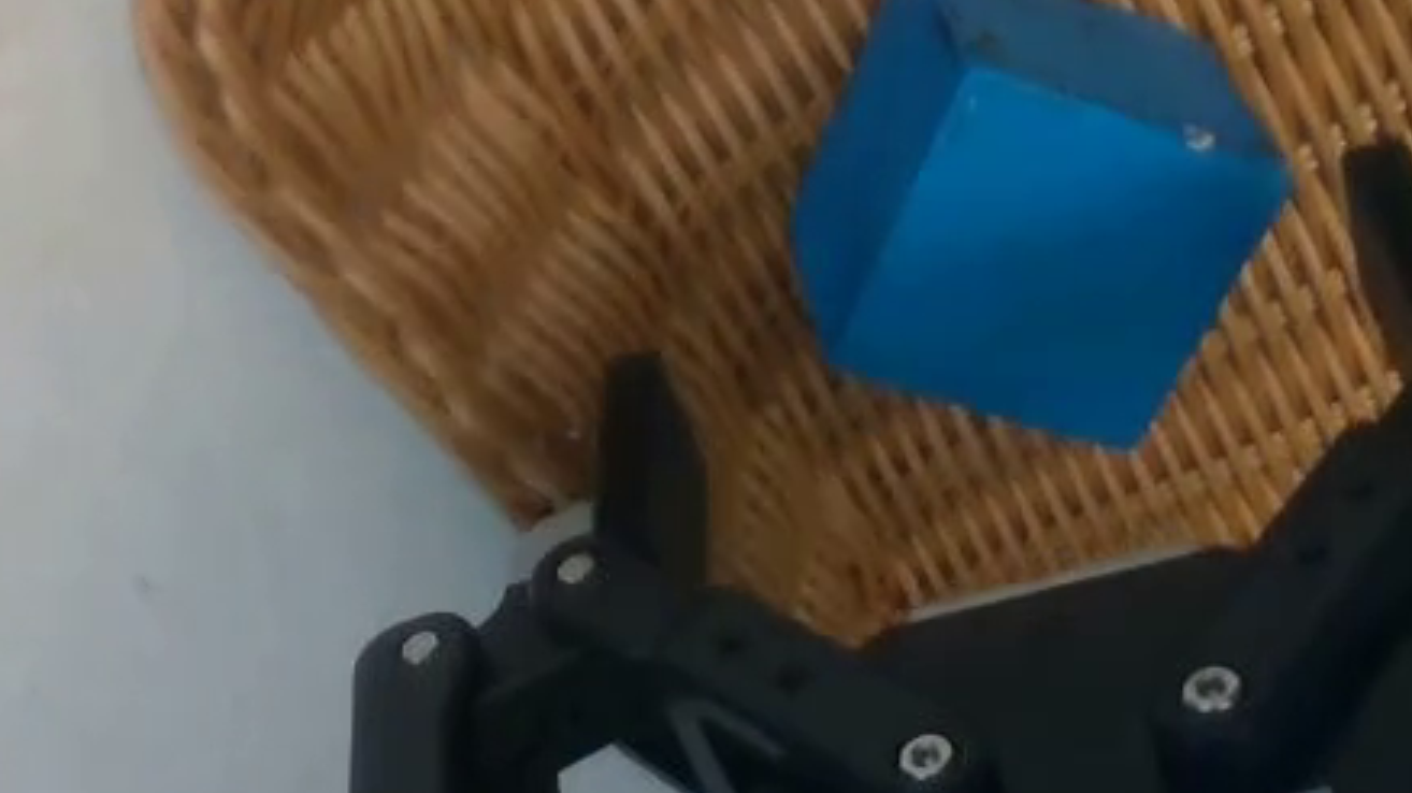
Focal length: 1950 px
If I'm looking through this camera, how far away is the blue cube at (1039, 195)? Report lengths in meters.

0.262 m from the camera.

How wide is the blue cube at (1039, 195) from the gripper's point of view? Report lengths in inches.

Somewhere near 2.6 in.

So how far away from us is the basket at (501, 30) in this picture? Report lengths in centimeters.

Estimated at 30.0 cm.

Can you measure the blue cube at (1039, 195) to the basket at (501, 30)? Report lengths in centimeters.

~9.2 cm

